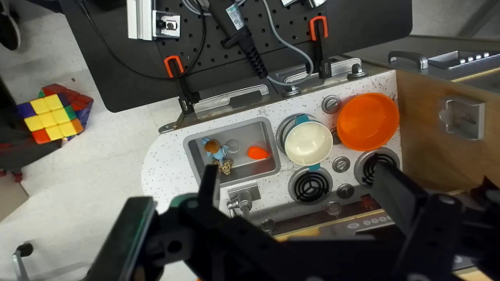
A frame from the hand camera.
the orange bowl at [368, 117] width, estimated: 0.158 metres
